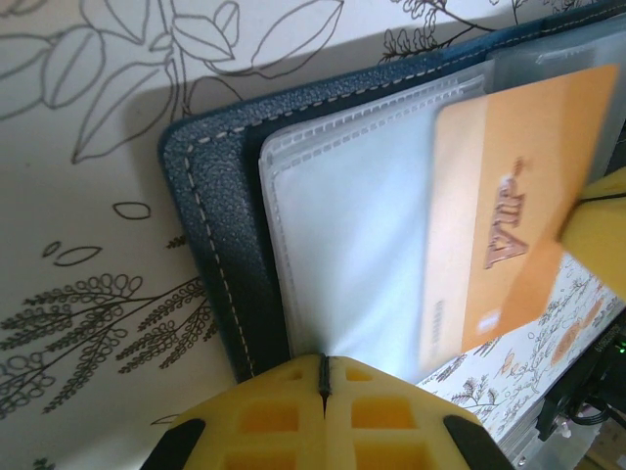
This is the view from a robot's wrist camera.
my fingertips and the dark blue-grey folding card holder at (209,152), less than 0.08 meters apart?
yes
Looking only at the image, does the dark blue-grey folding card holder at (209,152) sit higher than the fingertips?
yes
